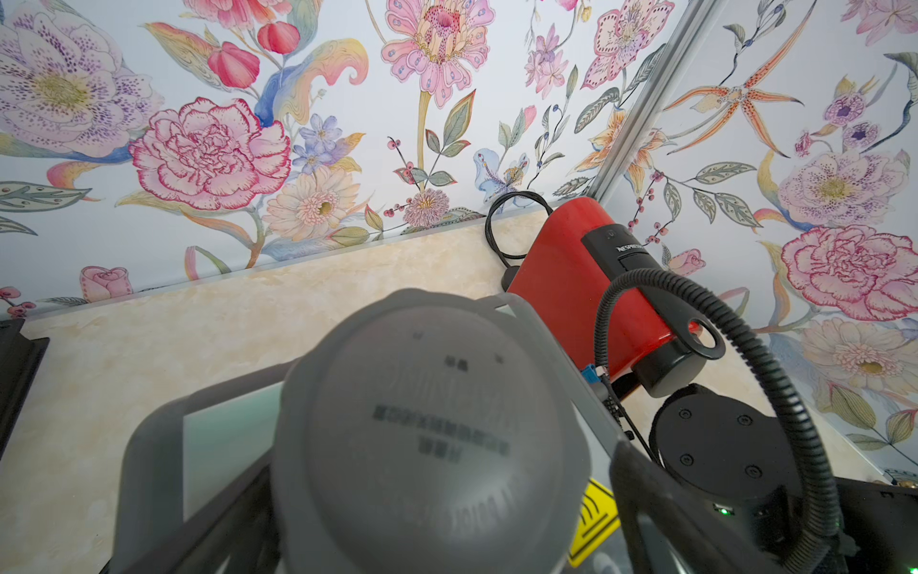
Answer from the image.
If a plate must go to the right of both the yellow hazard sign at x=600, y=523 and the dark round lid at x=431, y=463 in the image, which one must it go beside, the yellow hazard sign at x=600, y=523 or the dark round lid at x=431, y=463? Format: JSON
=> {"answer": "the yellow hazard sign"}
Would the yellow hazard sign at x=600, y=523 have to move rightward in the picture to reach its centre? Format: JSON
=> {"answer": "no"}
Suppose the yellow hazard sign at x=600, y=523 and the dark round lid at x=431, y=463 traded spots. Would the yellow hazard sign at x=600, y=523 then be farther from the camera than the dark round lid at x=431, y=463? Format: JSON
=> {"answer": "no"}
